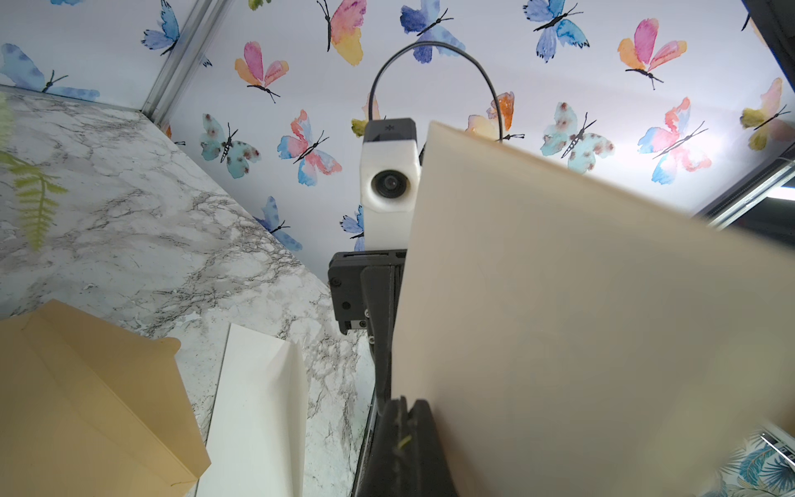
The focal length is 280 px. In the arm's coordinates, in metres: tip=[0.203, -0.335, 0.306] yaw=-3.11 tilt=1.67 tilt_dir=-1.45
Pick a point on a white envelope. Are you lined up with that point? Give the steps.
White envelope: at (258, 425)
Going straight down, the gripper lands at: (401, 411)
Offset right in the image ≈ 0.023 m (measured in the arm's xy plane; from this camera angle, the point appears left of the landing spot)
Offset up in the image ≈ 0.197 m (measured in the arm's xy plane; from this camera angle, the point appears below the landing spot)
Image right, in the arm's axes = (cos(yaw), sin(yaw)) = (cos(-3.11), sin(-3.11)) = (-1.000, -0.032)
Image up, in the arm's axes = (-sin(yaw), cos(yaw)) = (0.032, -1.000)
Move = offset right × image right + offset up × image up = 0.023 × (-1.000, -0.032) + 0.197 × (0.032, -1.000) = (-0.017, -0.198) m
Target = tip + move = (0.203, -0.335) + (-0.017, -0.198) = (0.186, -0.533) m
Distance to move = √((-0.017)² + (-0.198)²) = 0.199 m
Lined up (within 0.02 m)? 0.199 ≥ 0.02, so no
